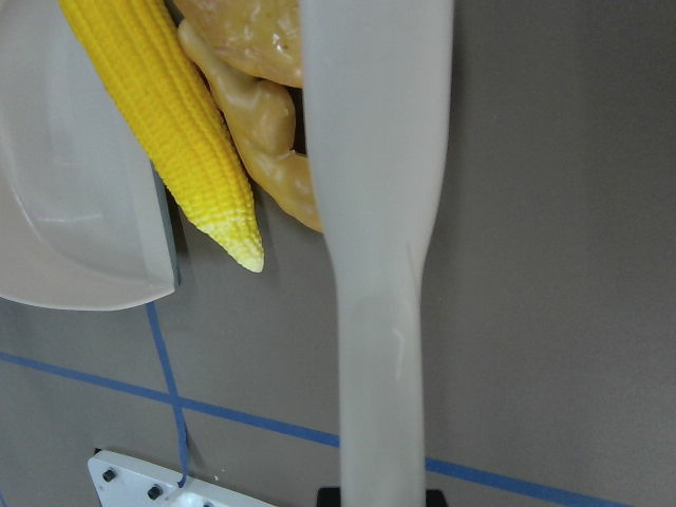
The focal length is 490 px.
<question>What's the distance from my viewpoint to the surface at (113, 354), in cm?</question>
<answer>41.7</answer>
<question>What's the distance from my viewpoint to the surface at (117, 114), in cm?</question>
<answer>31.4</answer>
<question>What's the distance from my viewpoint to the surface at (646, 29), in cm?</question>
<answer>18.3</answer>
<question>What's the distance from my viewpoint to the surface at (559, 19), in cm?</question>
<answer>19.4</answer>
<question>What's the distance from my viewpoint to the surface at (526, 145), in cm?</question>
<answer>21.5</answer>
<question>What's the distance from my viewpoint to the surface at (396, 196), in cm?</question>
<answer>14.2</answer>
